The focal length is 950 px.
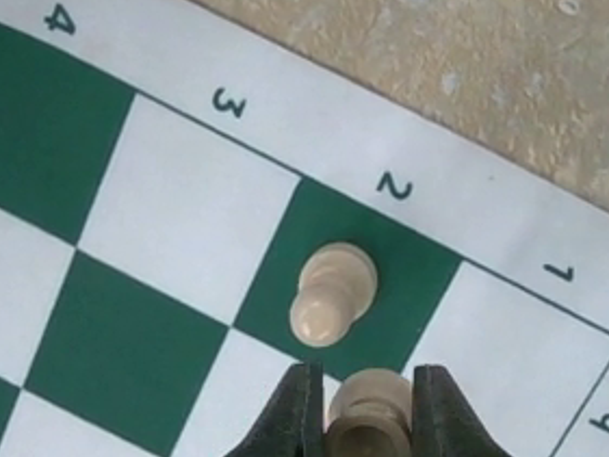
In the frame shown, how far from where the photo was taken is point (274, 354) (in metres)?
0.202

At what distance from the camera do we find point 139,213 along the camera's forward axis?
7.87 inches

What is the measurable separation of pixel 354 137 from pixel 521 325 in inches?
2.03

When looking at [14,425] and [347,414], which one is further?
[14,425]

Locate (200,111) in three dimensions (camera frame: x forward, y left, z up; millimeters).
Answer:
(192, 20, 23)

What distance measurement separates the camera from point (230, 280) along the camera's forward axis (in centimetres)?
20.0

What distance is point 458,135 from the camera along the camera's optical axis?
7.25 inches

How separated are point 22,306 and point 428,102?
98 millimetres

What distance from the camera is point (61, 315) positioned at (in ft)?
0.685

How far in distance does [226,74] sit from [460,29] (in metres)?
0.047

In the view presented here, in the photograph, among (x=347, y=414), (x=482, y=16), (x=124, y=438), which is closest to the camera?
(x=347, y=414)

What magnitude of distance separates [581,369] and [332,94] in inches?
2.99

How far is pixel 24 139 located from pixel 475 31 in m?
0.094

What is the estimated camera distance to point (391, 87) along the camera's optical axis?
186 millimetres

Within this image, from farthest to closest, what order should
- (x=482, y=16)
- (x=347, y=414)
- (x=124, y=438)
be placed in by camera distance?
(x=124, y=438) > (x=482, y=16) > (x=347, y=414)

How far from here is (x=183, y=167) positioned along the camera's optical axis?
0.196 metres

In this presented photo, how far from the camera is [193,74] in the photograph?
0.626 feet

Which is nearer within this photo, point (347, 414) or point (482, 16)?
point (347, 414)

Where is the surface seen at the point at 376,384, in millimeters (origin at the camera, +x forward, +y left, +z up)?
(134, -10, -22)

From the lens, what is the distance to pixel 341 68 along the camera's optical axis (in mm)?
187

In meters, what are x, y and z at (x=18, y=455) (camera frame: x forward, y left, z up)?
(0.220, 0.066, -0.053)

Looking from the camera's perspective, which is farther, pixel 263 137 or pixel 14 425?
pixel 14 425

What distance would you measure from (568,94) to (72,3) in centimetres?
9.8
